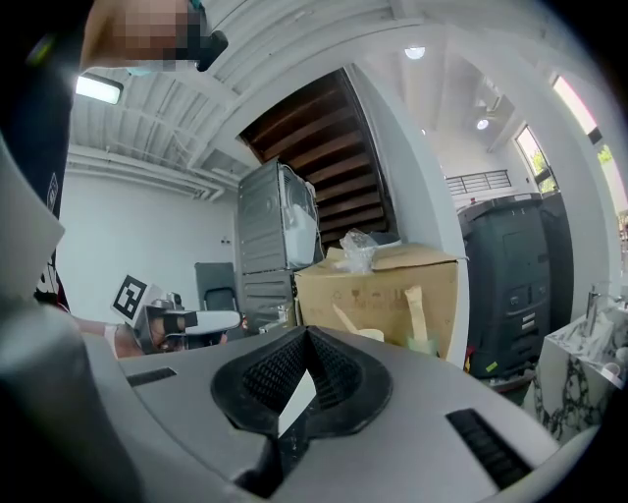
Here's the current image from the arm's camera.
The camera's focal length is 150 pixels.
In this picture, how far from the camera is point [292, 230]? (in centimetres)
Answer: 99.3 centimetres.
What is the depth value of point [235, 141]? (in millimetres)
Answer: 1369 millimetres.
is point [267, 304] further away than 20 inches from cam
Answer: Yep.
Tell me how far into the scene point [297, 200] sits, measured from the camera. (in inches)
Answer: 44.3 inches.
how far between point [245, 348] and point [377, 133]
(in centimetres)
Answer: 197.5 centimetres.
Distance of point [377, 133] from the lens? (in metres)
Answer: 1.307 metres.
